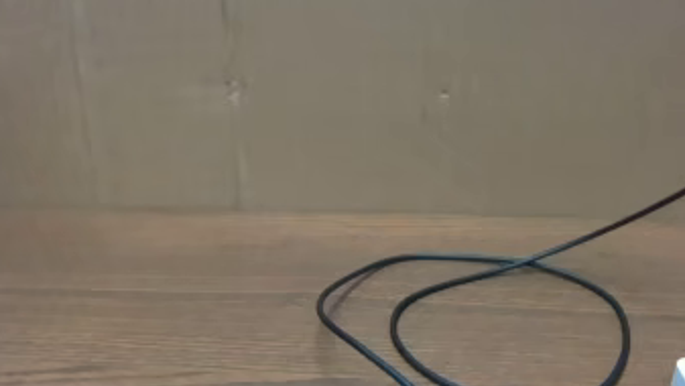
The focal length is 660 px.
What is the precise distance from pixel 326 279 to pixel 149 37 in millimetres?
275

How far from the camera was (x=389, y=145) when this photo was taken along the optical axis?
615 mm

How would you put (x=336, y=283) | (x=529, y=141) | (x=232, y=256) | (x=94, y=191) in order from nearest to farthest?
(x=336, y=283) < (x=232, y=256) < (x=529, y=141) < (x=94, y=191)

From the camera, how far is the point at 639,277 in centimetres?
51.0

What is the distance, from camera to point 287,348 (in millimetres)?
434

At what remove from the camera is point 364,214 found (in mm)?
639

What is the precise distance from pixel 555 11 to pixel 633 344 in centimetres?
28.5

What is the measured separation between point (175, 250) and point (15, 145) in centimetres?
21.8

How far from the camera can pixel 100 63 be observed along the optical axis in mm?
617

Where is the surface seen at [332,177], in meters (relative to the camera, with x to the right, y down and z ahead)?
(-0.009, -0.014, 0.632)

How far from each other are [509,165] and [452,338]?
0.738 ft

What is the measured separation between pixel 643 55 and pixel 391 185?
0.801 feet

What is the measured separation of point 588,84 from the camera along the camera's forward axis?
0.58m

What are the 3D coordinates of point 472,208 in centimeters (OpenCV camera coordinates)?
(12.4, 1.5, 62.8)

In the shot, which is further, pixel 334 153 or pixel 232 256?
pixel 334 153

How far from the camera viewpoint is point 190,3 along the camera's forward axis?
589 millimetres

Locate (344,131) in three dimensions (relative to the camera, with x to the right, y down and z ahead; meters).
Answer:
(0.002, -0.056, 0.614)

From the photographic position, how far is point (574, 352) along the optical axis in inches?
16.56

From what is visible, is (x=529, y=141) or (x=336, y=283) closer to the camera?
(x=336, y=283)

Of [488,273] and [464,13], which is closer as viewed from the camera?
[488,273]

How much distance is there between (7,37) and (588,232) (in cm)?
56.0

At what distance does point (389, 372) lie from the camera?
1.264 feet

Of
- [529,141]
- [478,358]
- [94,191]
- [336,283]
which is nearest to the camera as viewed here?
[478,358]
